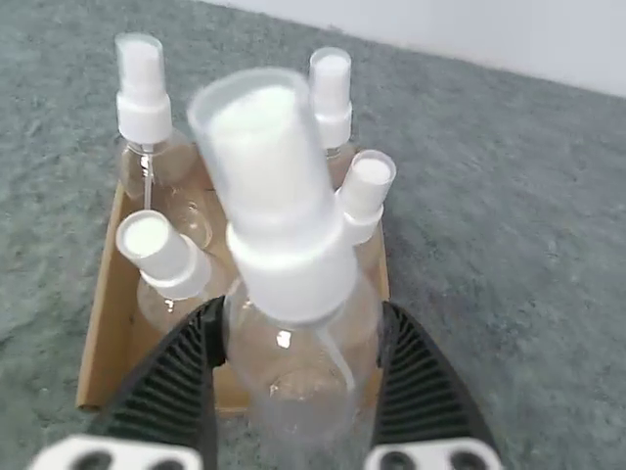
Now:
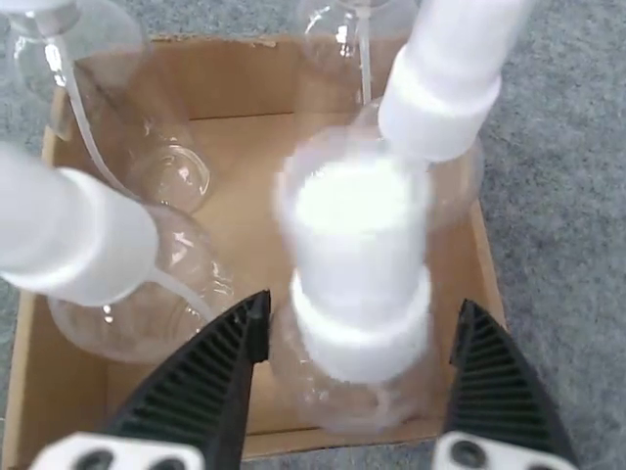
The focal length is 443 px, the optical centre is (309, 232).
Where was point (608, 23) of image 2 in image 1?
[496, 150]
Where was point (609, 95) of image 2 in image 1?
[490, 201]
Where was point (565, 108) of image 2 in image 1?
[458, 207]
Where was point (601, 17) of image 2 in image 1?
[491, 145]
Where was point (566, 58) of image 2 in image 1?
[463, 172]
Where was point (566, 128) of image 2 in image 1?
[458, 222]
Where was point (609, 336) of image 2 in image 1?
[474, 365]
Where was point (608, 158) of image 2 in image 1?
[484, 244]
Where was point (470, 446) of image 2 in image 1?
on the gripper
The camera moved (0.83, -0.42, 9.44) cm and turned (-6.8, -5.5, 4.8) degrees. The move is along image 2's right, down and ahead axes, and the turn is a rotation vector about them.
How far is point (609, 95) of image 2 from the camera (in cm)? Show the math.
In image 1: (490, 201)
Lens distortion: small
With the camera's turn undone = (490, 201) rotated by (6.8, 5.5, -4.8) degrees = (540, 127)
Parallax in x = 540 - 609 = -69 px
Pixels from centre = 540 - 309 = 231 px
Depth = (focal length · move right - pixels from centre · move ahead) / parallax = (443 · 0.83 - 231 · 9.44) / (-69) = (367.69 - 2180.64) / (-69) = -1812.95 / (-69) = 26.3 cm
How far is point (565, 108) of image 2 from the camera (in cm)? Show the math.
In image 1: (458, 207)
Lens distortion: small
With the camera's turn undone = (458, 207) rotated by (6.8, 5.5, -4.8) degrees = (505, 137)
Parallax in x = 505 - 565 = -60 px
Pixels from centre = 505 - 309 = 196 px
Depth = (focal length · move right - pixels from centre · move ahead) / parallax = (443 · 0.83 - 196 · 9.44) / (-60) = (367.69 - 1850.24) / (-60) = -1482.55 / (-60) = 24.7 cm
